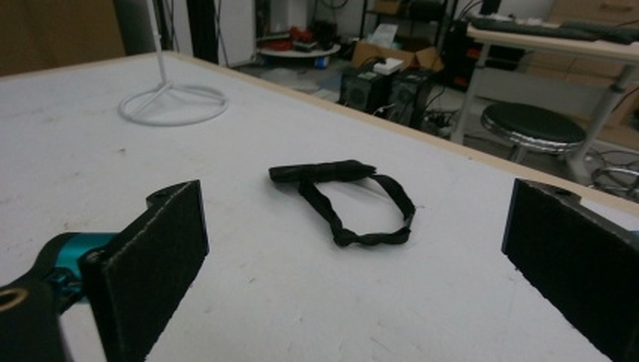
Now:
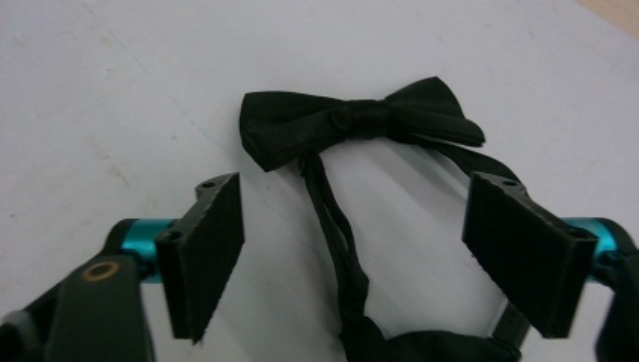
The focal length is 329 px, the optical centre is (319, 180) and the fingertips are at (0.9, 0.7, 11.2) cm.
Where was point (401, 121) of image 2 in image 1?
[341, 168]
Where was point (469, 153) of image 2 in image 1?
[377, 176]
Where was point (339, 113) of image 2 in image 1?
[313, 166]
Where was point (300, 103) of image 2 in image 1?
[294, 166]
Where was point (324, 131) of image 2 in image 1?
[309, 171]
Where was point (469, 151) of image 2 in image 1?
[376, 175]
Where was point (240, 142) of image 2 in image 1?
[268, 187]
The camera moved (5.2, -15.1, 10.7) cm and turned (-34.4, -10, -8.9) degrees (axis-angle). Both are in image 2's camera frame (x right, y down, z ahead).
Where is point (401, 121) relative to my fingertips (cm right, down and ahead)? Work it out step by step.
In image 1: (341, 168)
Lens distortion: small
With the camera's turn undone = (341, 168) rotated by (34.4, 10, 8.9) degrees = (435, -57)
Disparity in y = -57 - 121 = -178 px
Pixels from centre = -57 - 180 = -237 px
Depth = (focal length · move down - pixels from centre · move ahead) / disparity = (329 · (-15.1) - (-237) · 10.7) / (-178) = (-4967.9 - (-2535.9)) / (-178) = -2432 / (-178) = 13.7 cm
Right of the camera = (x - centre x) · depth / focal length = (401 - 319) · 13.7 / 329 = 3.4 cm
Down from the camera = (y - centre y) · depth / focal length = (121 - 180) · 13.7 / 329 = -2.5 cm
Offset = (right, down, depth) - fingertips = (3.4, -2.5, 13.7) - (0.9, 0.7, 11.2) = (2.5, -3.2, 2.5) cm
Is that point where the fingertips would close? no
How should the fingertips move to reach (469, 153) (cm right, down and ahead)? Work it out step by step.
In image 1: (377, 176)
Lens distortion: small
With the camera's turn undone = (377, 176) rotated by (34.4, 10, 8.9) degrees = (479, -39)
Disparity in y = -39 - 153 = -192 px
Pixels from centre = -39 - 180 = -219 px
Depth = (focal length · move down - pixels from centre · move ahead) / disparity = (329 · (-15.1) - (-219) · 10.7) / (-192) = (-4967.9 - (-2343.3)) / (-192) = -2624.6 / (-192) = 13.7 cm
Right of the camera = (x - centre x) · depth / focal length = (469 - 319) · 13.7 / 329 = 6.2 cm
Down from the camera = (y - centre y) · depth / focal length = (153 - 180) · 13.7 / 329 = -1.1 cm
Offset = (right, down, depth) - fingertips = (6.2, -1.1, 13.7) - (0.9, 0.7, 11.2) = (5.3, -1.8, 2.5) cm
Is that point where the fingertips would close? no
